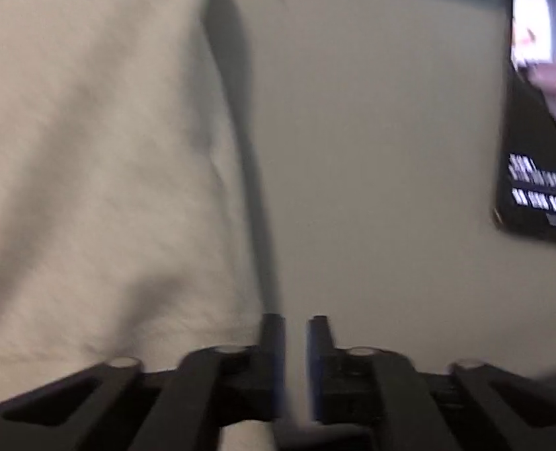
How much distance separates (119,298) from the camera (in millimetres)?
219

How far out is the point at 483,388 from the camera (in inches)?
3.09

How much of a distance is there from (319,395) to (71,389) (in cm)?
4.8

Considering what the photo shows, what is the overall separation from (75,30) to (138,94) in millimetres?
100

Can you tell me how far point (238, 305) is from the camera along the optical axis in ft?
0.700

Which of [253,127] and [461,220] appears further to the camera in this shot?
[253,127]

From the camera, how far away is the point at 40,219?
24.6 cm

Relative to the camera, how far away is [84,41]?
0.296m

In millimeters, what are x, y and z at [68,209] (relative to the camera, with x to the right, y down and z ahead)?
(-112, -8, 244)

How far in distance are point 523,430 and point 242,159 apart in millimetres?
199

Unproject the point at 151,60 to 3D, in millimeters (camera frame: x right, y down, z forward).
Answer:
(-75, -97, 270)

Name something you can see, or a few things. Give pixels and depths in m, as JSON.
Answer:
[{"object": "pale sweatshirt", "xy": [7, 134], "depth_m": 0.283}]

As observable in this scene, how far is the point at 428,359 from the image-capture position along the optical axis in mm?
187

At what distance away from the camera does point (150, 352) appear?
0.213 metres

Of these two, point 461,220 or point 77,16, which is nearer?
point 461,220

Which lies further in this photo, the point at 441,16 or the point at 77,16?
the point at 77,16

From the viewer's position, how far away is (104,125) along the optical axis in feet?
0.850
